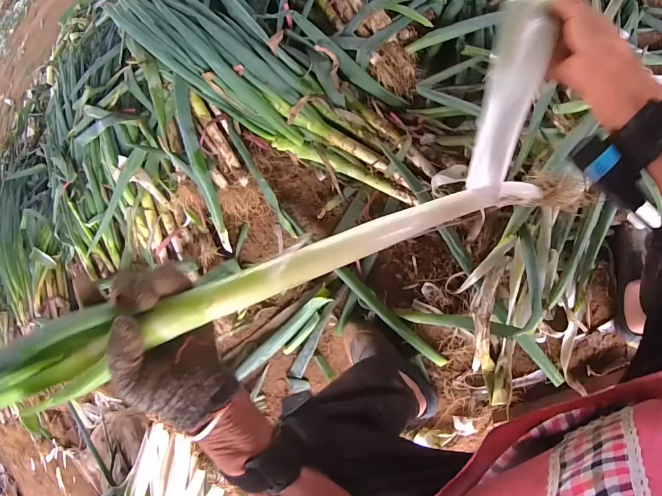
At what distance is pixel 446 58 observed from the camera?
2.529ft

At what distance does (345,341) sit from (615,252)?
21.25 inches

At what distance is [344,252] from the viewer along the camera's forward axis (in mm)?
291

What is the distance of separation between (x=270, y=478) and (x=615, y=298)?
0.643 m

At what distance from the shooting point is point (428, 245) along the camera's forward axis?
72.1cm

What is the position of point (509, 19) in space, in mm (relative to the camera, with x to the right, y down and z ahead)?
(147, -199, 274)

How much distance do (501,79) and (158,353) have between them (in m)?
0.348

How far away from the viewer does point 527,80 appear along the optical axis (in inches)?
10.78

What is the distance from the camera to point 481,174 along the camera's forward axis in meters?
0.320

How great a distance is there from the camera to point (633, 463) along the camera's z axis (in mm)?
163

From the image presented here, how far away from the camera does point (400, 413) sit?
1.753 feet

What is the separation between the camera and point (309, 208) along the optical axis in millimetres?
847

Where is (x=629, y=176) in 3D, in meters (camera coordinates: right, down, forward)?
(0.229, -0.054, 0.238)

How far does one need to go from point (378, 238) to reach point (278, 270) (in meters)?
0.082

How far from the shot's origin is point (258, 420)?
0.934 feet

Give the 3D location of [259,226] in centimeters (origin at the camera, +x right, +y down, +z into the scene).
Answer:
(-16.5, -4.7, 89.7)
